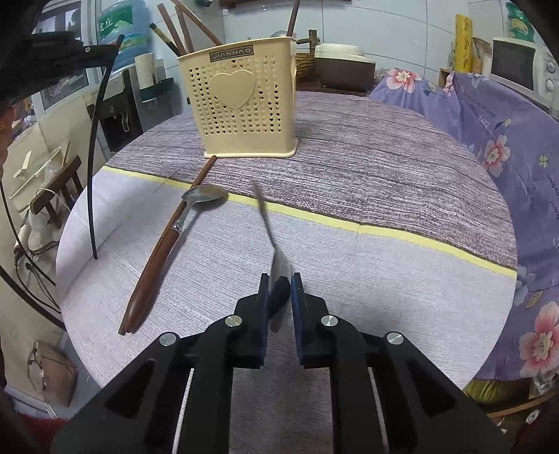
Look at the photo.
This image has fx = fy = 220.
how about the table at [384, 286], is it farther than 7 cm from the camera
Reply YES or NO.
YES
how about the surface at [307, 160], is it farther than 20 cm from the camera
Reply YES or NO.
YES
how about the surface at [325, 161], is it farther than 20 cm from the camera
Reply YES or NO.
YES
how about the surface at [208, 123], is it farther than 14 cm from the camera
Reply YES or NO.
YES
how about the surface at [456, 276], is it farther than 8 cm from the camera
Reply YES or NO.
YES
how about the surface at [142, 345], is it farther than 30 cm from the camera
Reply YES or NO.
NO
